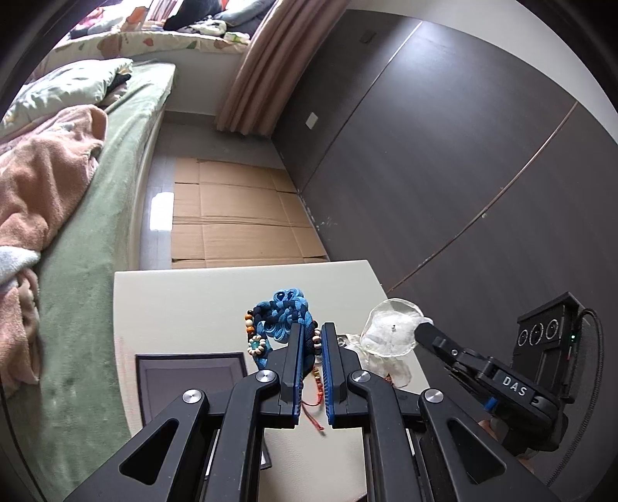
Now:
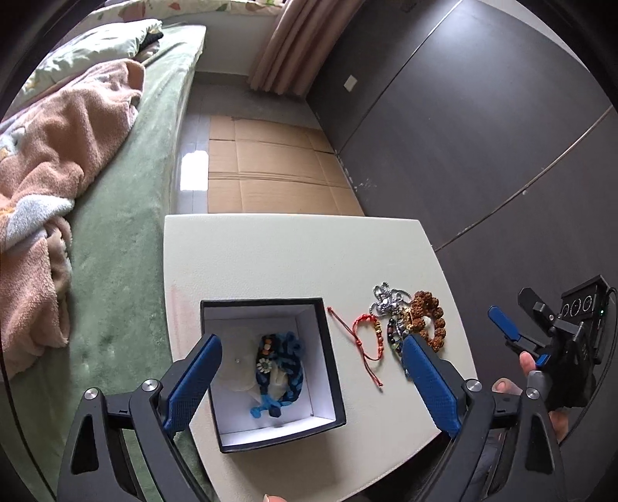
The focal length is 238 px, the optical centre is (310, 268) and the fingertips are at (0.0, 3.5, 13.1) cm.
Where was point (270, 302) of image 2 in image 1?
[202, 356]
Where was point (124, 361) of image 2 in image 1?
[84, 400]
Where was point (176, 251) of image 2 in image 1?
[124, 306]
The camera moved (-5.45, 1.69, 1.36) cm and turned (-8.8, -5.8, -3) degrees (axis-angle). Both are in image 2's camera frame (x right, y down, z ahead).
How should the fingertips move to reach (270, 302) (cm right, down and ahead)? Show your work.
Same point in image 1: (202, 356)
Lens distortion: too large to triangulate
Depth by eye ≈ 19.1 cm
Right of the camera = (x − centre x) × depth ÷ focal length = (270 − 310) × 19.1 ÷ 238 = -3.2 cm
Down from the camera = (y − centre y) × depth ÷ focal length = (302 − 268) × 19.1 ÷ 238 = 2.7 cm
Offset = (right, down, depth) − fingertips = (-3.2, 2.7, 19.1) − (0.0, 3.5, 13.1) = (-3.2, -0.8, 6.0) cm
Between the fingers? no
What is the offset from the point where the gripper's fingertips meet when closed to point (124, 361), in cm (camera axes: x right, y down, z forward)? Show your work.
Same point in image 1: (84, 400)
Lens distortion: too large to triangulate
Depth by eye ≈ 15.6 cm
Right of the camera ≈ -17.2 cm
Down from the camera ≈ 8.5 cm
Offset = (right, down, depth) − fingertips = (-17.2, 8.5, 15.6) − (0.0, 3.5, 13.1) = (-17.2, 5.0, 2.5) cm
Between the fingers? no
